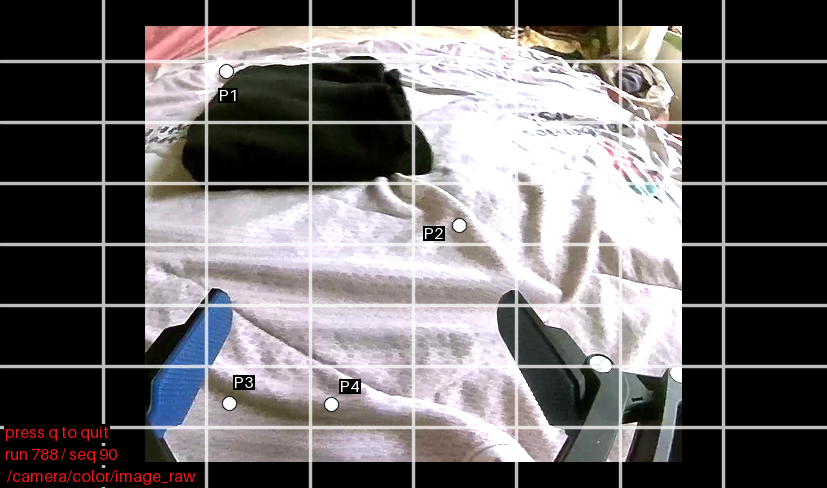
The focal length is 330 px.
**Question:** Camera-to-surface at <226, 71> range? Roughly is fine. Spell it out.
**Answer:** twenty inches

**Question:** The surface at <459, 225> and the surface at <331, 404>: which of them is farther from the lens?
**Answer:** the surface at <459, 225>

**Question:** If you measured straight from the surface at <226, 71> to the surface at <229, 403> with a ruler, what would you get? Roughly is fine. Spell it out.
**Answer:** twenty-five inches

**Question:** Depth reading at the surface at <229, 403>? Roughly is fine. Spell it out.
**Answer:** five inches

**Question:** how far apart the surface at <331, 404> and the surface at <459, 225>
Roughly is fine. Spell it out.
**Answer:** five inches

